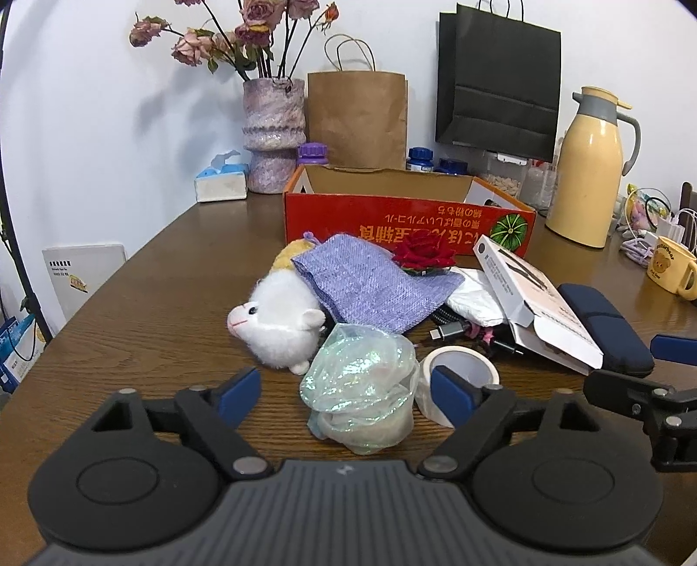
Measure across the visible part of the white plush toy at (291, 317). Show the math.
True size: about 5.6 cm
Opposite edges: (254, 355), (314, 295)
Size in pixels = sqrt((314 - 254)^2 + (355 - 295)^2) = 85 px
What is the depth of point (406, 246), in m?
0.284
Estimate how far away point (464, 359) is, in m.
0.200
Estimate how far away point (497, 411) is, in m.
0.080
